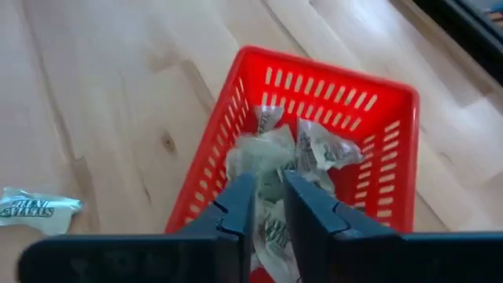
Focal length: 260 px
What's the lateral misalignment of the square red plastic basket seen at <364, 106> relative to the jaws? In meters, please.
It's 0.066 meters right.
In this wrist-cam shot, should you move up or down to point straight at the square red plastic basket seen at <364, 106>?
Looks like up.
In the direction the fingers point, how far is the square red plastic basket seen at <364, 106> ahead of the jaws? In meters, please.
0.074 meters ahead.
